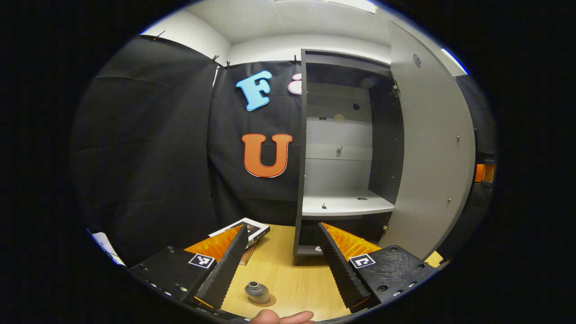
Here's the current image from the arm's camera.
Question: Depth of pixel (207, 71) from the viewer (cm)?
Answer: 71.2 cm.

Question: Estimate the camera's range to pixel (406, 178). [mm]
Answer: 350 mm.

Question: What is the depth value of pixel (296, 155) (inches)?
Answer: 33.9 in.

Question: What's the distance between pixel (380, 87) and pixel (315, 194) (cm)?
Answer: 64.4 cm.

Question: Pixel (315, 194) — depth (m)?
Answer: 0.591 m.

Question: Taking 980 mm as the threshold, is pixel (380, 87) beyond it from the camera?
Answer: No.

